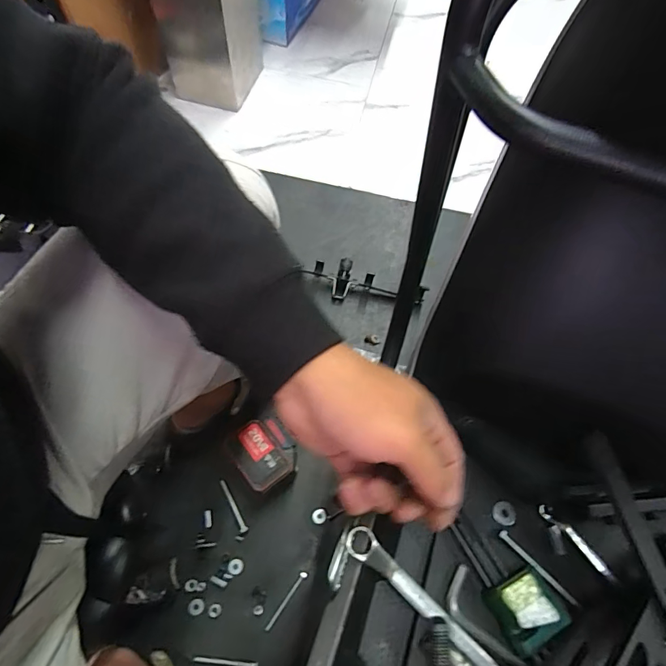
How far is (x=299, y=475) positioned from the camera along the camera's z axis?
74.5cm

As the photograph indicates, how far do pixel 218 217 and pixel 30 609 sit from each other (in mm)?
388

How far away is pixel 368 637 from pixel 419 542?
9.2 cm

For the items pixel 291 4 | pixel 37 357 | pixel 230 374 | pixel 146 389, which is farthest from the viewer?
pixel 291 4

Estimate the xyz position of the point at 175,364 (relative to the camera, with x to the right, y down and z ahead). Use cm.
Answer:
(-15.7, 3.2, 41.8)

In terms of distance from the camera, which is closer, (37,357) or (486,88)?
(486,88)

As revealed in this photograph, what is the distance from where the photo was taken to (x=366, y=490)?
0.278 metres

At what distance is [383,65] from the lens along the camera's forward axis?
1.587m

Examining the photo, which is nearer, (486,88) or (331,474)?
(486,88)

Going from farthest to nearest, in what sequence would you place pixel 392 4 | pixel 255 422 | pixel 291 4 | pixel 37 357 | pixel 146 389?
pixel 392 4, pixel 291 4, pixel 255 422, pixel 146 389, pixel 37 357

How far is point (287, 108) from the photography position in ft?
4.067

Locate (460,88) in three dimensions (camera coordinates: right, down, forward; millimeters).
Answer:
(75, -143, 246)

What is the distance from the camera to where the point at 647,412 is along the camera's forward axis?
0.391 metres

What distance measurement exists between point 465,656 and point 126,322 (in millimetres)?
410

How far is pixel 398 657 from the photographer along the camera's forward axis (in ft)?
1.166

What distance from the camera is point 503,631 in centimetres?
36.1

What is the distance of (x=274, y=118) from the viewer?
4.123 ft

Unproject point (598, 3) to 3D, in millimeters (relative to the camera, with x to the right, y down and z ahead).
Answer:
(173, -216, 274)

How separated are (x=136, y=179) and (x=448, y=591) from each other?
0.415 metres

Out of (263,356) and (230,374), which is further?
(230,374)

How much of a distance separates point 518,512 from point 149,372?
1.292 ft

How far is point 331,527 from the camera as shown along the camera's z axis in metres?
0.713

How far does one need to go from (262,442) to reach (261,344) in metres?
0.473
